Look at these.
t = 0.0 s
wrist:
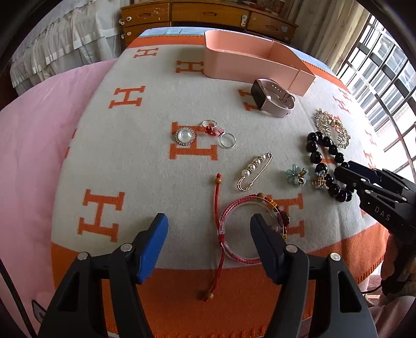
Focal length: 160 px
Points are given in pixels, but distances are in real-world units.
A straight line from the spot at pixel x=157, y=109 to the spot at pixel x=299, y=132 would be 18.0 cm long.
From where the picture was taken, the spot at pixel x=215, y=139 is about 15.8 cm away.
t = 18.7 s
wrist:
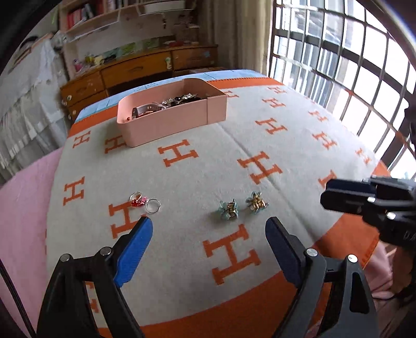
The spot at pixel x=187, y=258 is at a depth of 13.3 cm.
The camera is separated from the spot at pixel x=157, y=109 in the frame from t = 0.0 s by 16.7 cm.
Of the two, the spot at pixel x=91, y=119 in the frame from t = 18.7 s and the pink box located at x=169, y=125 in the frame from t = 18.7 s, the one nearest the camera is the pink box located at x=169, y=125 in the frame from t = 18.7 s.
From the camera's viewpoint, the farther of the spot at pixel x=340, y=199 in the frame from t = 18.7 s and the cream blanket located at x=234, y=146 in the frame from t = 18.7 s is the cream blanket located at x=234, y=146 in the frame from t = 18.7 s.
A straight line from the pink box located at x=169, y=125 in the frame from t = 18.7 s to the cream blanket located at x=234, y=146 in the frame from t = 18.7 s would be 10.3 cm long.
